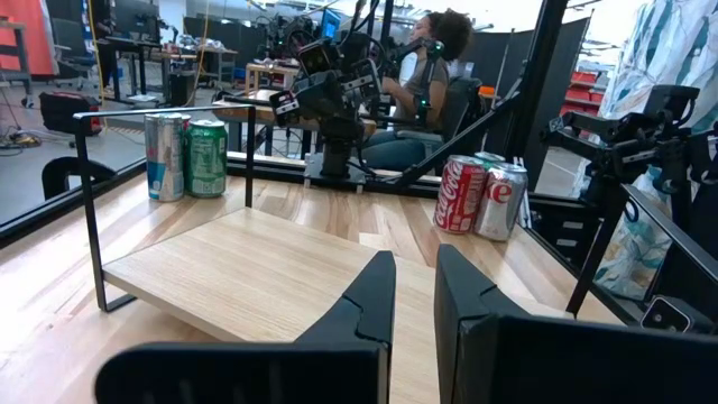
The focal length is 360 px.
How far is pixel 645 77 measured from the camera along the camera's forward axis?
2.170 metres

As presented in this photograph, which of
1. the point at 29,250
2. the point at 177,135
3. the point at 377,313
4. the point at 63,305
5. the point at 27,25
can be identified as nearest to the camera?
the point at 377,313

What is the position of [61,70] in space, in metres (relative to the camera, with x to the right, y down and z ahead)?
(-3.963, -1.781, 4.748)

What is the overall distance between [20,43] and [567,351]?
636.9cm

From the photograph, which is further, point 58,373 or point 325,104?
point 325,104

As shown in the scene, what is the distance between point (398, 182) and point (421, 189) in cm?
5.1

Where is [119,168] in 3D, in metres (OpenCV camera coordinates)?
(-0.438, -0.065, 0.654)

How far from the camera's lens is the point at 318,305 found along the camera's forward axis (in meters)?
0.320

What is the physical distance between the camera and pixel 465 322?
6.7 cm

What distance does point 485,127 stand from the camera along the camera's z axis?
742mm

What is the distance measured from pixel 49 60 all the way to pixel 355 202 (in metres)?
5.961

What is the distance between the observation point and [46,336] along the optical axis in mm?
304

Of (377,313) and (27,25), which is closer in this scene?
(377,313)

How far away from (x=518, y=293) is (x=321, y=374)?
0.483 m

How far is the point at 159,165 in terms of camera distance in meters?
0.561

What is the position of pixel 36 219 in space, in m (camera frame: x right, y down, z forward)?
(-0.413, 0.018, 0.457)

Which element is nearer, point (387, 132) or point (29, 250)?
point (29, 250)

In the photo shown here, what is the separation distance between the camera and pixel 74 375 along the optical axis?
27.2 centimetres

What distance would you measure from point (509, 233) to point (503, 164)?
0.119 m

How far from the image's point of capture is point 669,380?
43 millimetres

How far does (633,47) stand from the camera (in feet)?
7.552

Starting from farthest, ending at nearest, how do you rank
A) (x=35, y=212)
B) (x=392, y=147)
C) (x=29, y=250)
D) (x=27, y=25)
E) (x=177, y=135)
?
(x=27, y=25), (x=392, y=147), (x=177, y=135), (x=35, y=212), (x=29, y=250)

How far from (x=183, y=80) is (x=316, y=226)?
5.394m
